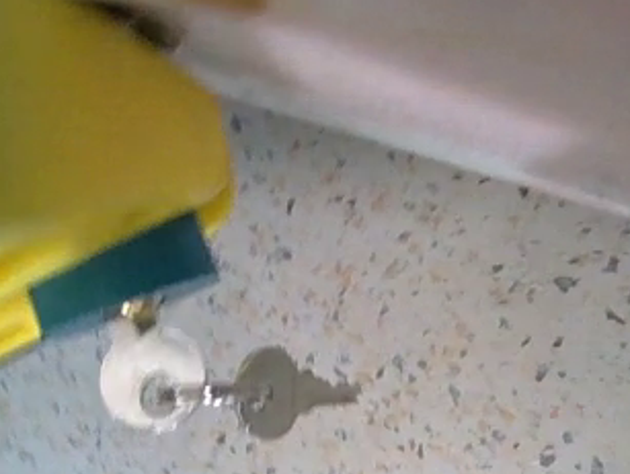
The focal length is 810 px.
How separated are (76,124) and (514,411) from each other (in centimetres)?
10.3

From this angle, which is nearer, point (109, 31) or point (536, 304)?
point (109, 31)

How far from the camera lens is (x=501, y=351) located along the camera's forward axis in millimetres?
160

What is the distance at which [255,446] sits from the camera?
0.192 meters

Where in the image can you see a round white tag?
[144, 372]

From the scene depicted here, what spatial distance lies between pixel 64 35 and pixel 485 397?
0.106 m

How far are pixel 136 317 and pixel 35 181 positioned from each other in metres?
0.029

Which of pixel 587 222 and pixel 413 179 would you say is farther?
pixel 413 179

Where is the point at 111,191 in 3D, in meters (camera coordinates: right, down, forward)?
(-0.023, -0.005, 0.096)

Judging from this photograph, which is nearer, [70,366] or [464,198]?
[464,198]

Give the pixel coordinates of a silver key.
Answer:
(280, 397)

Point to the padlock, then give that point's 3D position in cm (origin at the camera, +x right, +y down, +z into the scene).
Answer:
[142, 310], at (-2.3, 1.0, 11.2)

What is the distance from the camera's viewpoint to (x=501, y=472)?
0.156 metres

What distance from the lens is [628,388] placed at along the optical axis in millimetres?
144

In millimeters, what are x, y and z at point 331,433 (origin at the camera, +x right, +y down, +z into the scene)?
(4, 45, 181)

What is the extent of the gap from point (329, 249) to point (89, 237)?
9.5cm

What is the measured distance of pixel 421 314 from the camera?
173 mm

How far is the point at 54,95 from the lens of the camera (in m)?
0.094

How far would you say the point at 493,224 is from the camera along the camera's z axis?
16.6cm

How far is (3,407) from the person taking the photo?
0.250 meters
